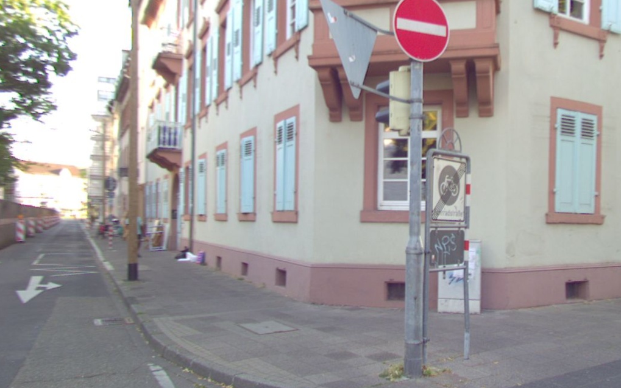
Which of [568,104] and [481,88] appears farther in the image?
[568,104]

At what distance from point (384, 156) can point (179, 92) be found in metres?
14.9

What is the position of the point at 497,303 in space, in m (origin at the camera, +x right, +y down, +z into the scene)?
(2.73, 1.55, 8.68)

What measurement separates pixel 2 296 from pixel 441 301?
8446 millimetres

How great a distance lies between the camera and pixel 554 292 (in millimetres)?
9119

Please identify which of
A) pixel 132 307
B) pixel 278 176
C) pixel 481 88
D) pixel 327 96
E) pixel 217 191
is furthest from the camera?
pixel 217 191

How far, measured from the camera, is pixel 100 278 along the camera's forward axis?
15949 mm

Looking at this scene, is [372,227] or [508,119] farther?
[372,227]

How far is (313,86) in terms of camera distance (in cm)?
982

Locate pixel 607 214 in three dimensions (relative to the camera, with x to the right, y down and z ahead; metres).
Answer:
(5.04, 0.33, 9.99)

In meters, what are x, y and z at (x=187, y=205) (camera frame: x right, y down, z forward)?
(-4.27, 0.41, 21.57)

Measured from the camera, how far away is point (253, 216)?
42.1 ft

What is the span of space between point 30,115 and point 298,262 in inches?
1703

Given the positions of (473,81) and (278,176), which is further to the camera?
(278,176)

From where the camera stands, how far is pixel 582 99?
31.7ft

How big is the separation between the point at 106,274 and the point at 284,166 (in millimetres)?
7857

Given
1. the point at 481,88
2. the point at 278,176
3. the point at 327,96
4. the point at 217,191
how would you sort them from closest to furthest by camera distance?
the point at 481,88, the point at 327,96, the point at 278,176, the point at 217,191

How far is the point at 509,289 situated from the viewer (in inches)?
339

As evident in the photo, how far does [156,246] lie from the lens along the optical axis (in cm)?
2660

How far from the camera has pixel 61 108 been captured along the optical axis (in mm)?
50667

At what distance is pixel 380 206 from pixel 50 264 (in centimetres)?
1425

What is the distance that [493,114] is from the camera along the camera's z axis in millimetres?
8782

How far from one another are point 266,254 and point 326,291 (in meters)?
2.80
